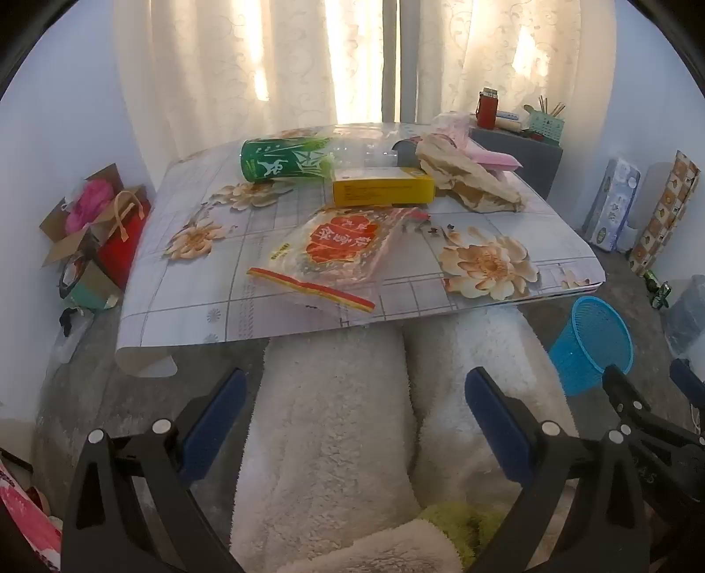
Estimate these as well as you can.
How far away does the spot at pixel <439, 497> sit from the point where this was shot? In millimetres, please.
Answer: 159
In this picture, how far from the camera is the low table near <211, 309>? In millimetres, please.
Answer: 219
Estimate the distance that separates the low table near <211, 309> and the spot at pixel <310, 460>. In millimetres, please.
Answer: 152
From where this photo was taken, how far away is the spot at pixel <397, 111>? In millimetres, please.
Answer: 991
